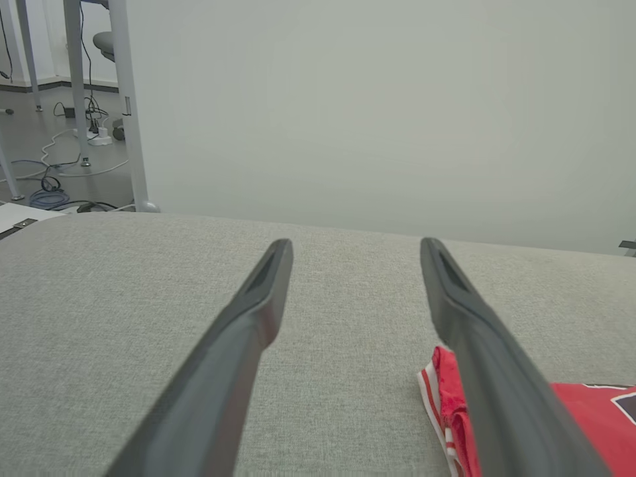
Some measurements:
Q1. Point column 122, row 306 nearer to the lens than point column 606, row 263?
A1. Yes.

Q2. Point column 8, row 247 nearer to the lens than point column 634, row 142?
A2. Yes.

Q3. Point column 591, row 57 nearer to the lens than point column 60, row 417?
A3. No.

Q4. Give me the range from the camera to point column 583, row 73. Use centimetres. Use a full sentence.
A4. Point column 583, row 73 sits 54.9 centimeters from the camera.

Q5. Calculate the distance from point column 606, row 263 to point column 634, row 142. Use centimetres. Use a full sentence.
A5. Measured in 3D, the distance from point column 606, row 263 to point column 634, row 142 is 33.8 centimeters.

